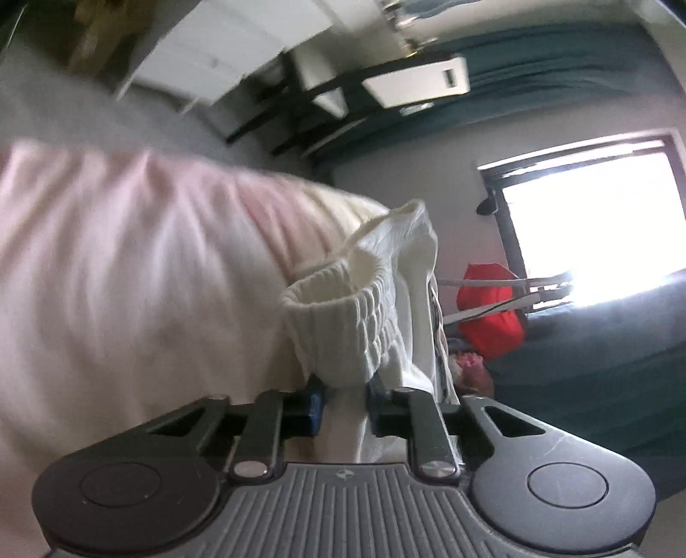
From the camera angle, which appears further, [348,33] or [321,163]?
[321,163]

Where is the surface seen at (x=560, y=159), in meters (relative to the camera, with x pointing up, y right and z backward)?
(0.817, 1.241, -1.414)

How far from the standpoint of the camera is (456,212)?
65.67 inches

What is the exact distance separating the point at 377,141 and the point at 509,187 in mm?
818

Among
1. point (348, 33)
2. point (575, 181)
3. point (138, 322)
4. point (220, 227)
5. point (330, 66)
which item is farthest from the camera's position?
point (575, 181)

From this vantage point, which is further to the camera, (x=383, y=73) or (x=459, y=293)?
(x=459, y=293)

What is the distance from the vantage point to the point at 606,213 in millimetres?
1363

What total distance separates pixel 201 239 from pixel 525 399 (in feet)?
6.086

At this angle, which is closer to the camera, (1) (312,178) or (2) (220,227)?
(2) (220,227)

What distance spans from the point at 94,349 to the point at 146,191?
99mm

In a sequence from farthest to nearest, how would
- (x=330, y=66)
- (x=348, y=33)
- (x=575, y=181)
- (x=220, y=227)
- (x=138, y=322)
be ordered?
1. (x=575, y=181)
2. (x=330, y=66)
3. (x=348, y=33)
4. (x=220, y=227)
5. (x=138, y=322)

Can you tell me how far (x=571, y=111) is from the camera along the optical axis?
1295 millimetres

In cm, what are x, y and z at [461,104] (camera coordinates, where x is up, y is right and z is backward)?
(111.0, 65.0, -147.4)

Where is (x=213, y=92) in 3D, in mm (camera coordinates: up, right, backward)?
(737, -476, -883)

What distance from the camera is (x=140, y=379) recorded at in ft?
0.414

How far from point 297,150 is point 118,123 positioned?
1112mm

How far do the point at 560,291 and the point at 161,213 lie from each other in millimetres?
1243

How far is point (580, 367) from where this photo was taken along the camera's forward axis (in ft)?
4.619

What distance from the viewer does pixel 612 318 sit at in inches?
51.69

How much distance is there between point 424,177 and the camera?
170.7 centimetres

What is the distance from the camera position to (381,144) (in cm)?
169.4

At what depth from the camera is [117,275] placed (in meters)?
0.128

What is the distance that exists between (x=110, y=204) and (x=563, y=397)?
2003 mm
